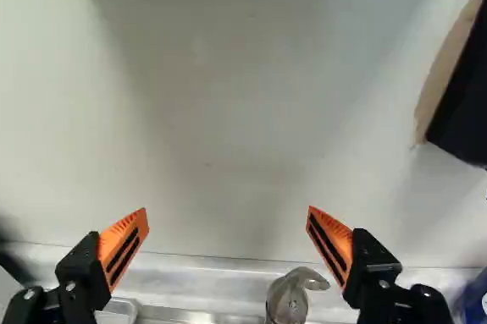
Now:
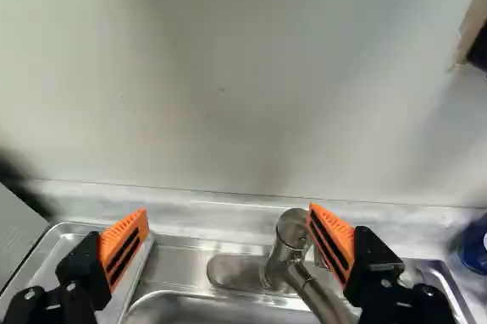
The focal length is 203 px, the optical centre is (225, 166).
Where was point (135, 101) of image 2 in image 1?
[127, 171]
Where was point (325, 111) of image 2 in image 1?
[306, 181]
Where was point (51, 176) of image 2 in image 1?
[35, 240]
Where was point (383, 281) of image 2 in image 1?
on the gripper
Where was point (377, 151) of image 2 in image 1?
[361, 215]
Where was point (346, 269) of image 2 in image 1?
on the gripper
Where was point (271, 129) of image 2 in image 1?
[257, 197]
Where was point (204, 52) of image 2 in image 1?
[192, 133]
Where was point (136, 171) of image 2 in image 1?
hidden
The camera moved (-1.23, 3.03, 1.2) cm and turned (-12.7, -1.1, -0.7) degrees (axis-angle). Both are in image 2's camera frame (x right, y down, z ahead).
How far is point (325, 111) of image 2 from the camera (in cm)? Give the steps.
In image 1: (306, 181)
Lens distortion: small
Without the rotation = (306, 181) rotated by (12.7, 1.1, 0.7) degrees = (311, 137)
Shift in y = 137 − 111 = 26 px
Pixels from centre = 137 − 166 = -29 px
Depth = (focal length × move down − pixels from centre × move ahead) / shift = (203 × 3.03 − (-29) × 1.2) / 26 = (615.09 − (-34.8)) / 26 = 649.89 / 26 = 25.0 cm
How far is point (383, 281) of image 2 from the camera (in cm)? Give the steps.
In image 1: it moves with the camera, so can't triangulate
Estimated depth ≈ 10.6 cm
